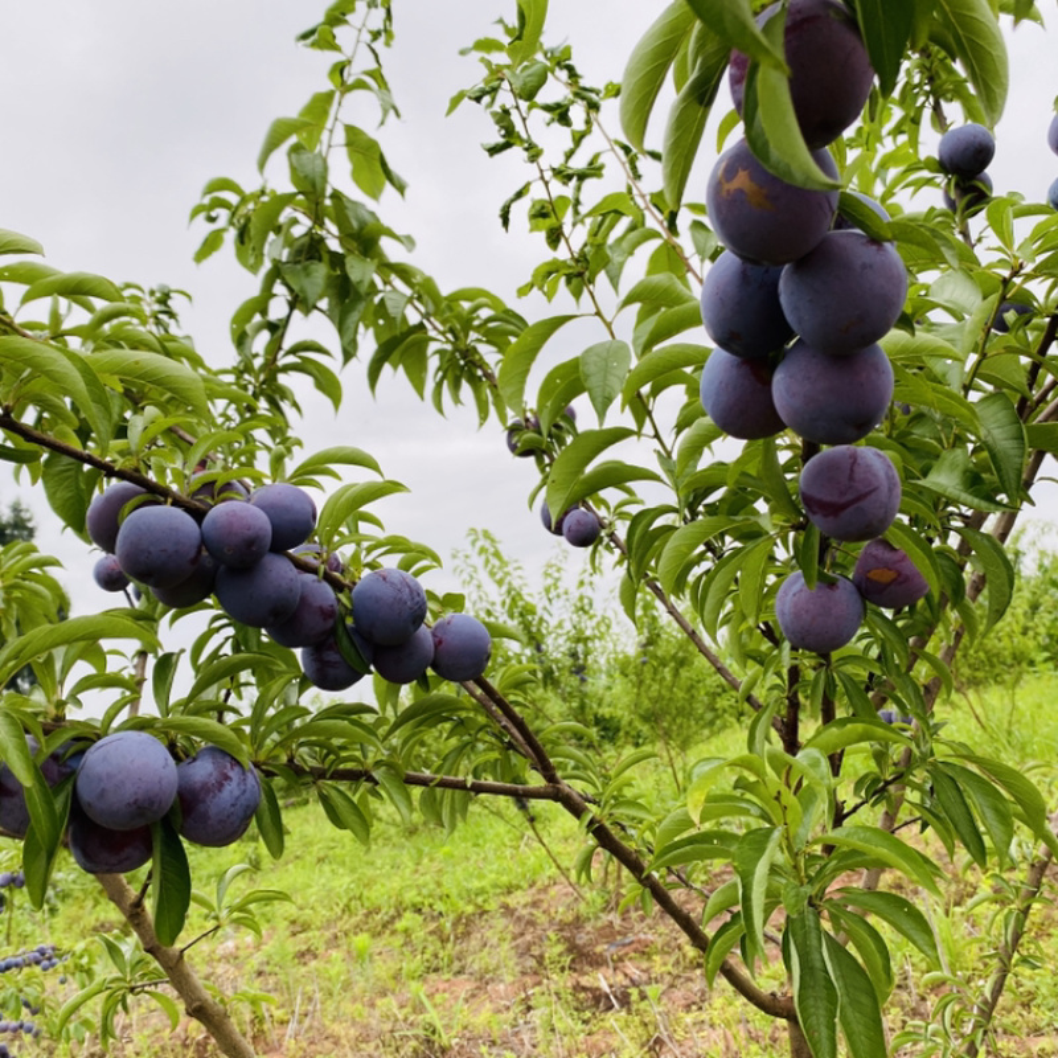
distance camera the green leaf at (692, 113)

42.2 cm

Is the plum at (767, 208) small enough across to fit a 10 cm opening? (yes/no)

yes

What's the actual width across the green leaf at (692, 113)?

3.5 cm

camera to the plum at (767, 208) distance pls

40.0 cm

